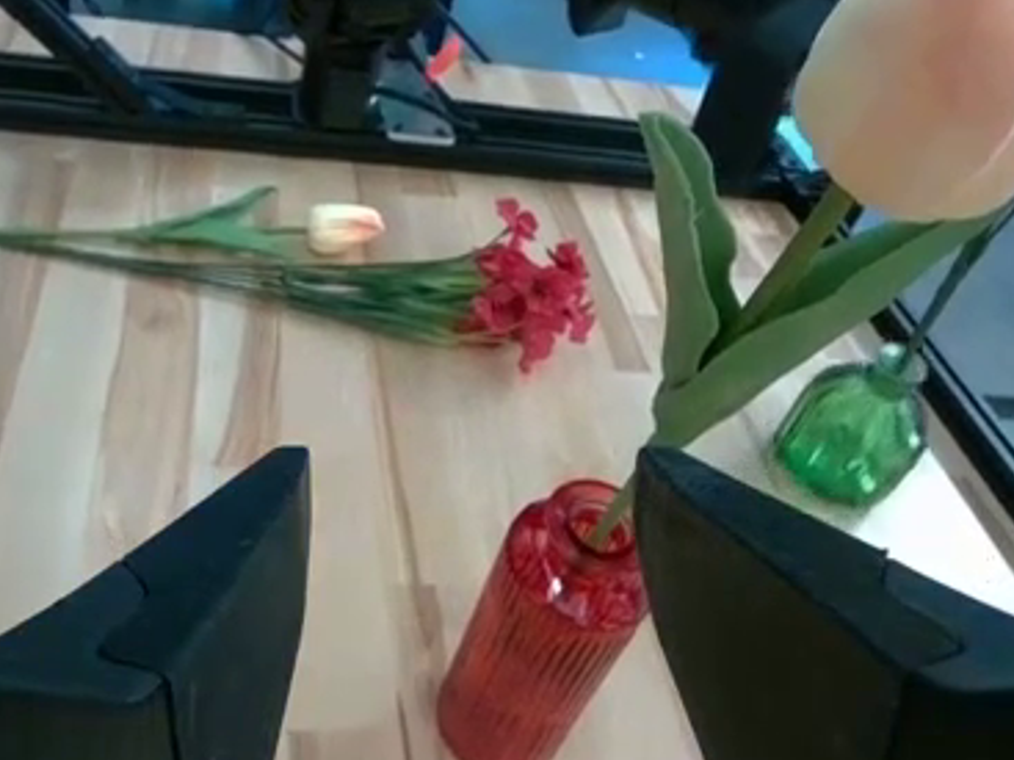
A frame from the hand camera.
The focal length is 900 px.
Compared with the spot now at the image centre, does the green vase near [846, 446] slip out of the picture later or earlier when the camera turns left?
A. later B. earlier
B
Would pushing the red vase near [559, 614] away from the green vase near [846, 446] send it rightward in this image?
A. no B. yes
A
